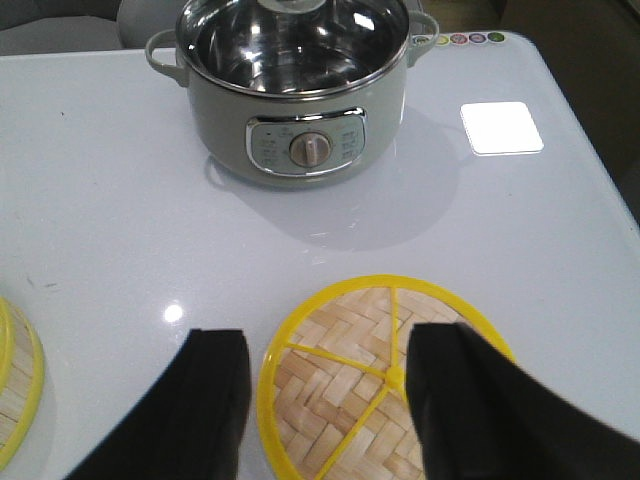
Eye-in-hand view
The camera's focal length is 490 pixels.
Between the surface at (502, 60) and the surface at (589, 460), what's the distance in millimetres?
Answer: Roughly 734 mm
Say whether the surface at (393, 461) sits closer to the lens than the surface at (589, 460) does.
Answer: No
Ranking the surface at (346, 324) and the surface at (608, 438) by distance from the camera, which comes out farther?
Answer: The surface at (346, 324)
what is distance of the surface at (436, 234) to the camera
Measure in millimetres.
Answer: Roughly 528 mm
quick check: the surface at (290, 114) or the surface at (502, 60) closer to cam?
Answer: The surface at (290, 114)
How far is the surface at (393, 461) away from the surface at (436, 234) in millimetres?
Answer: Roughly 243 mm
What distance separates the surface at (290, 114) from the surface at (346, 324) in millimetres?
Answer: Roughly 198 mm
